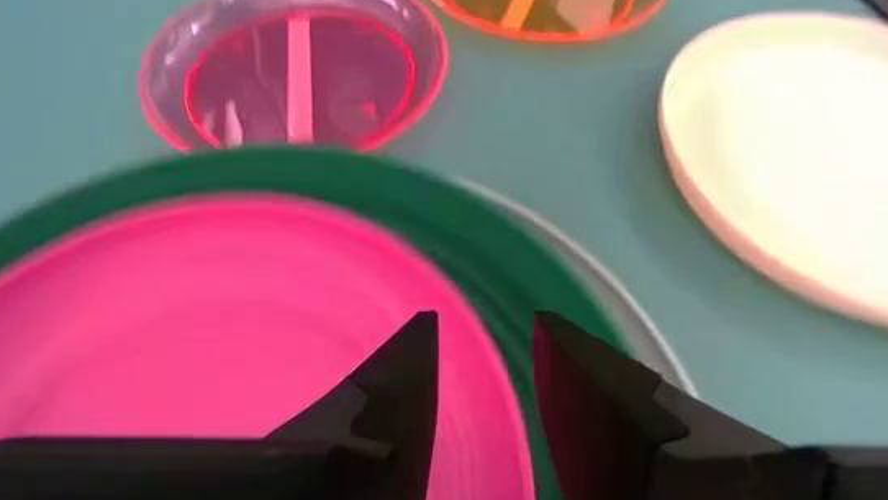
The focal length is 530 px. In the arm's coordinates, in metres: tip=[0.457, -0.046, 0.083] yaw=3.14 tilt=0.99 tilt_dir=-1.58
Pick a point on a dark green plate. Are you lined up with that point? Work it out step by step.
Dark green plate: at (515, 281)
Going straight down, the gripper lands at: (469, 411)
Offset right in the image ~ 0.017 m
Offset up in the image ~ 0.046 m
Image right, in the arm's axes = (cos(yaw), sin(yaw)) = (cos(3.14), sin(3.14)) = (-1.000, 0.002)
Image up, in the arm's axes = (-sin(yaw), cos(yaw)) = (-0.002, -1.000)
Move = offset right * image right + offset up * image up = 0.017 * (-1.000, 0.002) + 0.046 * (-0.002, -1.000) = (-0.017, -0.046) m
New position = tip + move = (0.457, -0.046) + (-0.017, -0.046) = (0.440, -0.092) m
Distance to move = sqrt((-0.017)**2 + (-0.046)**2) = 0.049 m
Lined up (within 0.02 m)? 0.049 >= 0.02, so no
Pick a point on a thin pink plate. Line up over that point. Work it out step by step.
Thin pink plate: at (176, 325)
Going straight down, the gripper lands at: (469, 411)
Offset right in the image ~ -0.094 m
Offset up in the image ~ 0.030 m
Image right, in the arm's axes = (cos(yaw), sin(yaw)) = (cos(3.14), sin(3.14)) = (-1.000, 0.002)
Image up, in the arm's axes = (-sin(yaw), cos(yaw)) = (-0.002, -1.000)
Move = offset right * image right + offset up * image up = -0.094 * (-1.000, 0.002) + 0.030 * (-0.002, -1.000) = (0.094, -0.030) m
New position = tip + move = (0.457, -0.046) + (0.094, -0.030) = (0.551, -0.076) m
Distance to move = sqrt(0.094**2 + (-0.030)**2) = 0.099 m
Lined up to begin with (within 0.02 m)? 0.099 >= 0.02, so no
